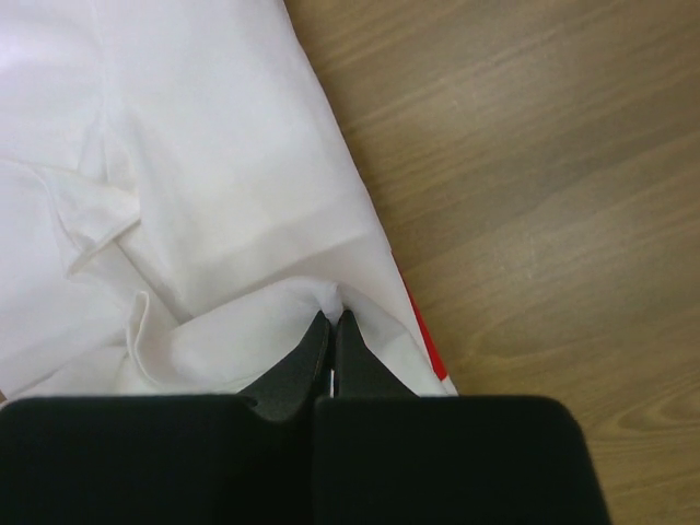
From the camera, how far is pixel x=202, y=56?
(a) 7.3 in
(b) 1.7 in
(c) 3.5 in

a

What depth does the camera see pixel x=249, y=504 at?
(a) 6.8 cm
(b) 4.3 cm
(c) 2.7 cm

b

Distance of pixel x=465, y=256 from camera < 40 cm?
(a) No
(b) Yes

b

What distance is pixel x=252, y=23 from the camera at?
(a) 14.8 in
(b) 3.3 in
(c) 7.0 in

c

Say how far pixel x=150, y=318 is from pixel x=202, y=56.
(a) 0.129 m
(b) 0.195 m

a

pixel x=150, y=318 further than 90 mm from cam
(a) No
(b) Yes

b

